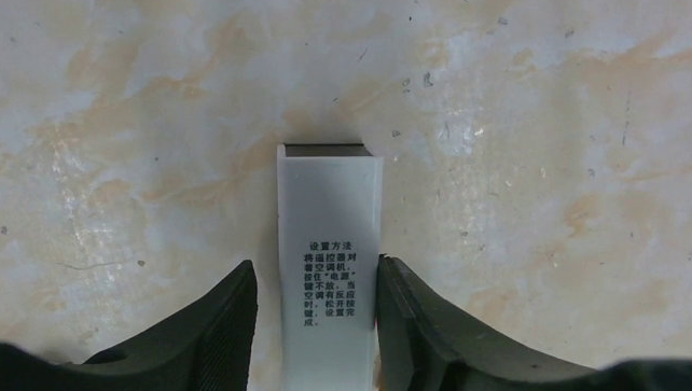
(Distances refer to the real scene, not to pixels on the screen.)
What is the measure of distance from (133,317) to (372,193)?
95 millimetres

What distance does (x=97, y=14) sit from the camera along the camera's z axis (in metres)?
0.13

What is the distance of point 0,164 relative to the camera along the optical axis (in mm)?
137

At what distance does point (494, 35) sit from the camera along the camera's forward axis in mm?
147

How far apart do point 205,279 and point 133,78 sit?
0.07 metres

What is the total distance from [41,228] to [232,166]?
0.07 metres

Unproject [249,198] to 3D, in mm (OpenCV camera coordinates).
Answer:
(-32, 1, 150)

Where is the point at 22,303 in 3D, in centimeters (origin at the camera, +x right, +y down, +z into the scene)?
(-10.9, 3.6, 14.9)

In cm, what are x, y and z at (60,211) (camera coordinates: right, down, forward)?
(-9.1, 0.5, 14.3)

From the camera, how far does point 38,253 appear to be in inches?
5.72

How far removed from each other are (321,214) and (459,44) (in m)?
0.07

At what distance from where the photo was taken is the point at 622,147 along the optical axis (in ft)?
0.53

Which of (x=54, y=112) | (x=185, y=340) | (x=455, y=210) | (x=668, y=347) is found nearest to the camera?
(x=185, y=340)

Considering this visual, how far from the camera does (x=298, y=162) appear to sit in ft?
0.40

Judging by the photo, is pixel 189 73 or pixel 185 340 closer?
pixel 185 340

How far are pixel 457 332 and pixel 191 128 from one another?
9.9cm

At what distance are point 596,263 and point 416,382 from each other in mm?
106

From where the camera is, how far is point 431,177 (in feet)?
0.51

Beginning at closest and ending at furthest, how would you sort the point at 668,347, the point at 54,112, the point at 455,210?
1. the point at 54,112
2. the point at 455,210
3. the point at 668,347

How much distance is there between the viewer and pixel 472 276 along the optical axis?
16.9 cm

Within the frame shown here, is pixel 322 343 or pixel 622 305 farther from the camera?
pixel 622 305

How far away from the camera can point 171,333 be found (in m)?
0.09

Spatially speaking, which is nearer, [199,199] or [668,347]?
[199,199]
